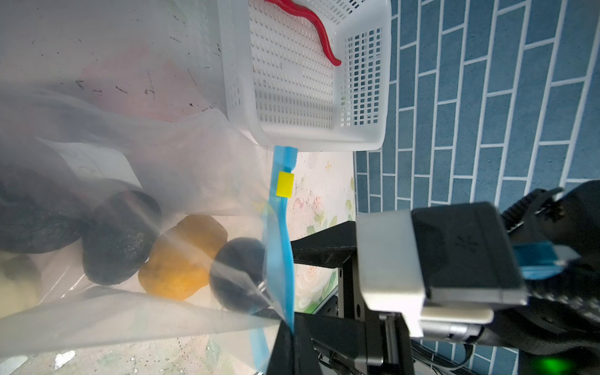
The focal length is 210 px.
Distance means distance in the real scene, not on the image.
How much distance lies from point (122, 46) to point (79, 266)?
208 mm

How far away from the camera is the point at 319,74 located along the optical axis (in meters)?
0.448

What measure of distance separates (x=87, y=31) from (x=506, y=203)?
0.711 metres

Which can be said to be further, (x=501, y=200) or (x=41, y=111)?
(x=501, y=200)

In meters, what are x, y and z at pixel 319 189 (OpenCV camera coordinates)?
(0.045, 0.008, 0.491)

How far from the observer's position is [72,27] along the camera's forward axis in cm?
19.4

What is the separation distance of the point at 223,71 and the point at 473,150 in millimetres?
523

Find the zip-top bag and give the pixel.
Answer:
(180, 155)

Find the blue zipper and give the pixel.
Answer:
(280,227)

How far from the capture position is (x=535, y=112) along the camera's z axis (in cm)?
41.7

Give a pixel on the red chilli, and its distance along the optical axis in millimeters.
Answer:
(320,31), 411 millimeters

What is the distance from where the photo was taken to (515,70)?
1.393 feet

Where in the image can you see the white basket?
[324, 142]

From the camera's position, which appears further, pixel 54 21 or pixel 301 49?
pixel 301 49

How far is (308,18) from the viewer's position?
384mm

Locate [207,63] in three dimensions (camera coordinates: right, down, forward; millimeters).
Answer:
(-121, -149, 284)

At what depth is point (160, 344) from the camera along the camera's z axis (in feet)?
0.832

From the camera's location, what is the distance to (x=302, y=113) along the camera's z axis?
42.2cm

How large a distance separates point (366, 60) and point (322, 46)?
0.321 ft

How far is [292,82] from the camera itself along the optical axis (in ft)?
1.303

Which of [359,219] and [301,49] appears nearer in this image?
[359,219]
